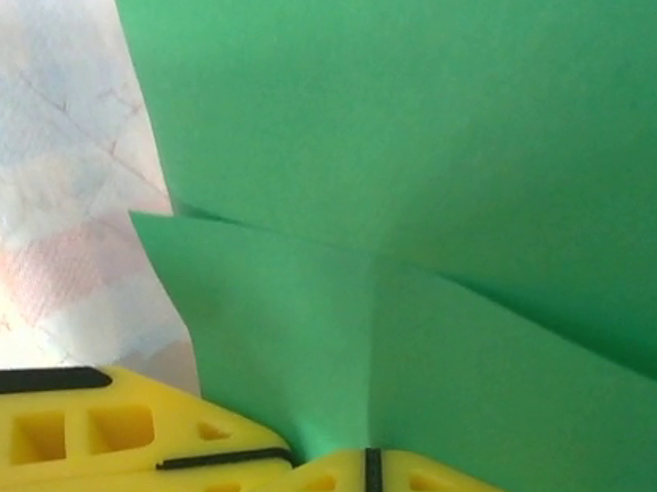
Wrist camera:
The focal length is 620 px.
closer to viewer point (258, 59) vs point (84, 115): point (258, 59)
distant one of point (403, 30), point (237, 175): point (237, 175)
point (416, 264) z distance from camera (m): 0.072
depth of point (572, 301) (m): 0.061
point (40, 167) depth (m): 0.136
